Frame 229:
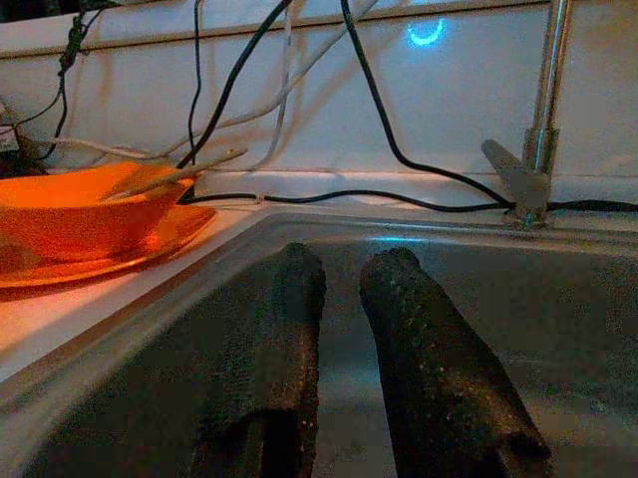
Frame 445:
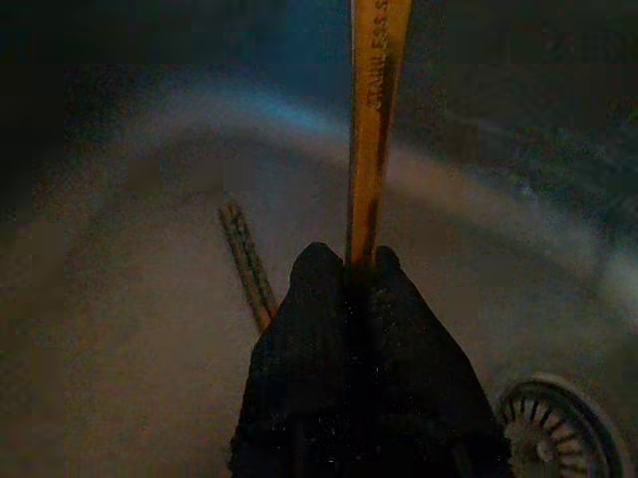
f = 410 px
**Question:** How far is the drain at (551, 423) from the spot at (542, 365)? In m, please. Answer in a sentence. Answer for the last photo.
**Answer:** The distance of the drain at (551, 423) from the spot at (542, 365) is about 0.035 m.

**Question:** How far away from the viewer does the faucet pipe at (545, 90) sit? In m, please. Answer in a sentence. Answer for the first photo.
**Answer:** Relative to the camera, the faucet pipe at (545, 90) sits at a depth of 0.337 m.

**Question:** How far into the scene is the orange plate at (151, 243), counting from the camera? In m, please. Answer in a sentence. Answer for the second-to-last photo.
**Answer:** The orange plate at (151, 243) lies at roughly 0.351 m from the camera.

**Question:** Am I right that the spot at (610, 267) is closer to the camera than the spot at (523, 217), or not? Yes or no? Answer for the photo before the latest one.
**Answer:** Yes

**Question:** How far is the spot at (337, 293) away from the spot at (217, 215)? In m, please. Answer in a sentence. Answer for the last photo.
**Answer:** The direct distance between the spot at (337, 293) and the spot at (217, 215) works out to 0.201 m.

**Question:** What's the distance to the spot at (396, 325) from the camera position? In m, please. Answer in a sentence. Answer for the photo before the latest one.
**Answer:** The estimated depth of the spot at (396, 325) from the camera is 0.073 m.

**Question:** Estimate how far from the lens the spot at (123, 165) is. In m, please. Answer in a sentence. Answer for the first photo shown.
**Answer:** The z-distance from the camera to the spot at (123, 165) is 0.428 m.

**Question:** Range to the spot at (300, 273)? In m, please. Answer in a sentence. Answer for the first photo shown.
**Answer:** The photo places the spot at (300, 273) at a depth of 0.085 m.

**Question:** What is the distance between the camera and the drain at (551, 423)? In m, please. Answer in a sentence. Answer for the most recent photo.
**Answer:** The camera sees the drain at (551, 423) at a depth of 0.255 m.

